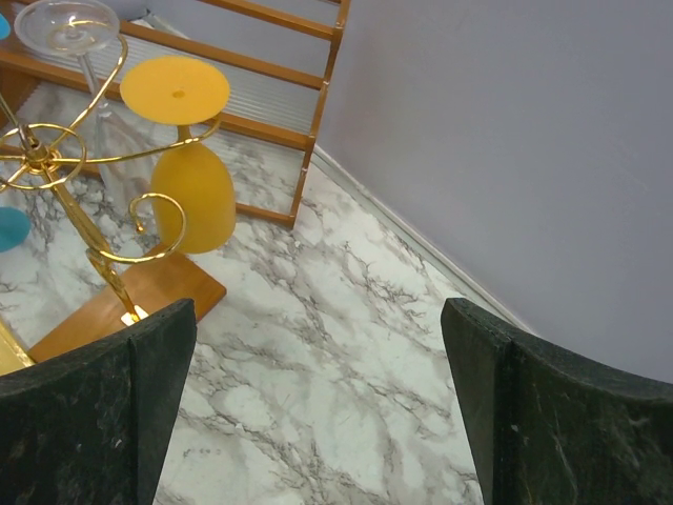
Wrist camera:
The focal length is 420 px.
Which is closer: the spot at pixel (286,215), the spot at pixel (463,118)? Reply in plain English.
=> The spot at pixel (463,118) is nearer the lens.
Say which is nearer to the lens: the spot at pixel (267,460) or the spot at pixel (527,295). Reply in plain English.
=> Looks like the spot at pixel (267,460).
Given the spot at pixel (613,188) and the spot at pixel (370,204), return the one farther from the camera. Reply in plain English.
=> The spot at pixel (370,204), it's more distant.
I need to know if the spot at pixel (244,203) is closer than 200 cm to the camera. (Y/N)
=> Y
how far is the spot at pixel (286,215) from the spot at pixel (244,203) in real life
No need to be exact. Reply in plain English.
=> Close to 7 cm.
